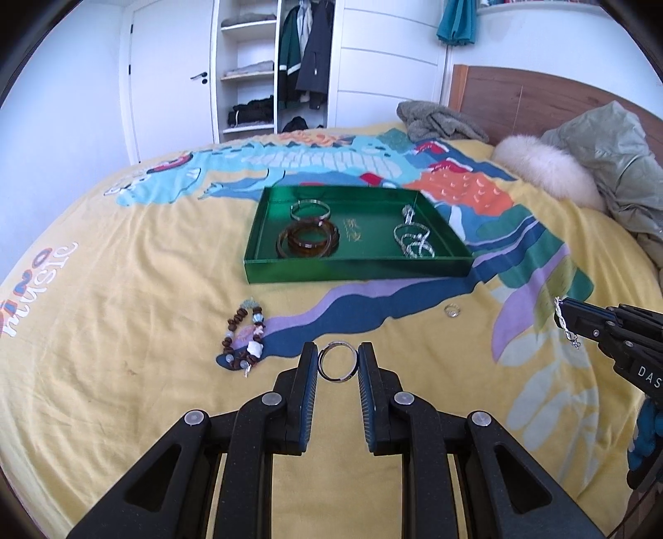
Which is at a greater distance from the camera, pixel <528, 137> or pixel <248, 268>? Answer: Of pixel <528, 137> and pixel <248, 268>, the camera is farther from pixel <528, 137>.
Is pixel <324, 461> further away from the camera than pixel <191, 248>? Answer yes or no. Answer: no
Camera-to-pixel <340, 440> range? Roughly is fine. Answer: Looking through the camera, pixel <340, 440> is about 178 mm away.
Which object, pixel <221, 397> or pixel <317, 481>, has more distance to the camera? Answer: Checking pixel <221, 397> against pixel <317, 481>, the farther from the camera turns out to be pixel <221, 397>.
